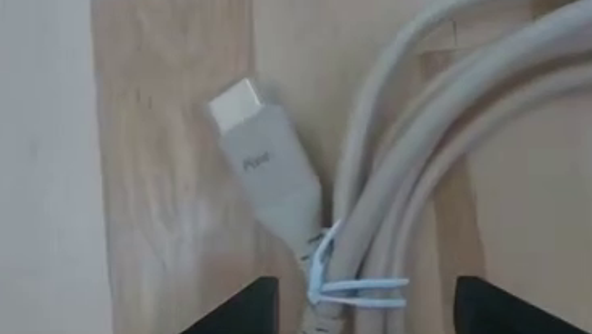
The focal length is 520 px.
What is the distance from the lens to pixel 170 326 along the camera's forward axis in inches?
5.63

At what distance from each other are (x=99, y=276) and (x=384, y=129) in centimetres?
8.9

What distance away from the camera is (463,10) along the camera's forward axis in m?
0.14

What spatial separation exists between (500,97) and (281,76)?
0.06m

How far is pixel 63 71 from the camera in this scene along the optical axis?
0.15 m

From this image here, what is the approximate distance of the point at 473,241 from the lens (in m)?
0.13

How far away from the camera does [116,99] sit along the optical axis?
0.497ft

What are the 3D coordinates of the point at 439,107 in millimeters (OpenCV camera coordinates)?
(34, -14, 122)

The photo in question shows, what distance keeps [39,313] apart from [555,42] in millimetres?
153

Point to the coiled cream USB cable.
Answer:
(562, 160)

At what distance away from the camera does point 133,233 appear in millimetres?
147

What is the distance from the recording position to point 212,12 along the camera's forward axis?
15.0 cm

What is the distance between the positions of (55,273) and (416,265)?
101 mm

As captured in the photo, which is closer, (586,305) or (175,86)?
(586,305)

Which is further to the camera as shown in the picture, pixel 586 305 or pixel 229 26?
pixel 229 26

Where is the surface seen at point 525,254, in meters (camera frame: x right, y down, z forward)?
(0.060, 0.023, 0.132)

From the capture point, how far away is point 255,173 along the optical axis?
0.14 metres

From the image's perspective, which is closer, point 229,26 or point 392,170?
point 392,170
